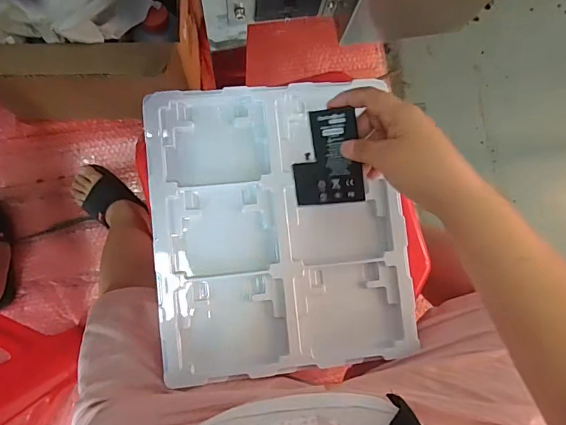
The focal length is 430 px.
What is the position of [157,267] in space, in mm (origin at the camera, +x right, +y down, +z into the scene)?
(-135, 58, 458)

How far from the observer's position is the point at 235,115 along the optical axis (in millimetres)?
488

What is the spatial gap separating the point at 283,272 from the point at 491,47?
3.046ft

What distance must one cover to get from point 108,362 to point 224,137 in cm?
29.0

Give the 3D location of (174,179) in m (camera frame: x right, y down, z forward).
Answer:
(-0.119, -0.036, 0.471)

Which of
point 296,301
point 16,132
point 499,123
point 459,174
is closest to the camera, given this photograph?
point 459,174

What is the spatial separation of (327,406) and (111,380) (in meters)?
0.25

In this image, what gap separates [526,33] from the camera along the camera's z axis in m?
1.09

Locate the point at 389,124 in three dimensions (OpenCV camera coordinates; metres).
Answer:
(0.086, -0.071, 0.345)

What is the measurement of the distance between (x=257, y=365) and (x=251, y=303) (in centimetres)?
6.5

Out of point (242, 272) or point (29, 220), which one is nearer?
point (242, 272)

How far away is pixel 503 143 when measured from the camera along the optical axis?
1.05 m

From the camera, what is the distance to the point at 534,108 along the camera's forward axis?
106.6cm

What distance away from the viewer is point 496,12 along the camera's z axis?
42.10 inches

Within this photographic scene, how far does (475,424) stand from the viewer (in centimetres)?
39.5

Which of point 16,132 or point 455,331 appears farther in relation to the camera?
point 16,132

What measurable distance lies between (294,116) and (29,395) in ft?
2.09

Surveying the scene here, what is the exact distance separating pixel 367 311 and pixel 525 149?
31.43 inches

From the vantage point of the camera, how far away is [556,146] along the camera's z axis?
1.06 m

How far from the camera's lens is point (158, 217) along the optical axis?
46.3 cm

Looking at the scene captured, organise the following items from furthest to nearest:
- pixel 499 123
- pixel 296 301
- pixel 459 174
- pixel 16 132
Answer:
pixel 499 123
pixel 16 132
pixel 296 301
pixel 459 174

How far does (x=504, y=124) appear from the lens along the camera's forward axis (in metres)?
1.05

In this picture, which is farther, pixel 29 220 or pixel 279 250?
pixel 29 220
